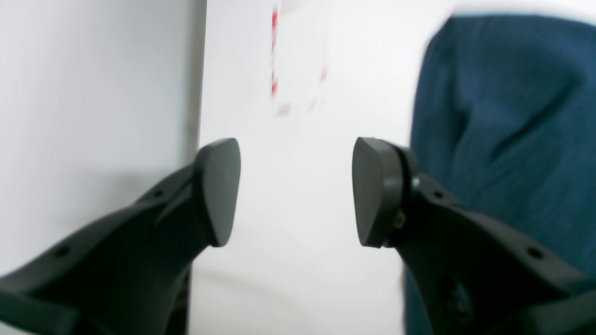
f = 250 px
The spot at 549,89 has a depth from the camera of 8.1 in.
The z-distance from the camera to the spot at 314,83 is 12.7 in.
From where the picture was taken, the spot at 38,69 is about 15.3 in away.
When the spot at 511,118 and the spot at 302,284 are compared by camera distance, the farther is the spot at 302,284.
